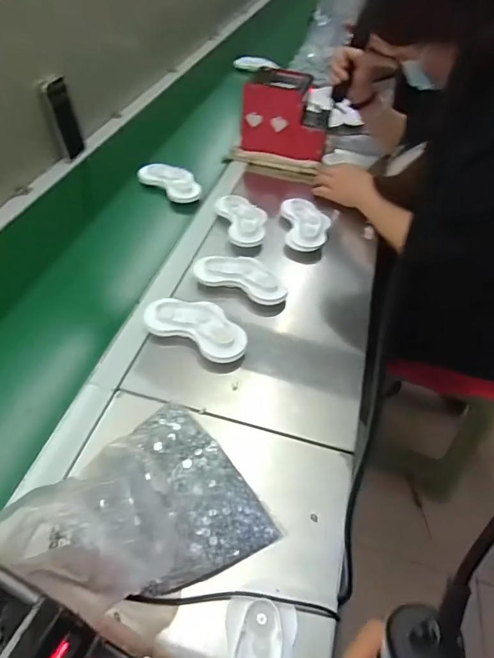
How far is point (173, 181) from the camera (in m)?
0.857
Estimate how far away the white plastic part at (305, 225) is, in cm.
78.4
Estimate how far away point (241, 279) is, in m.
0.657
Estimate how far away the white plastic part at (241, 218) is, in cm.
78.5
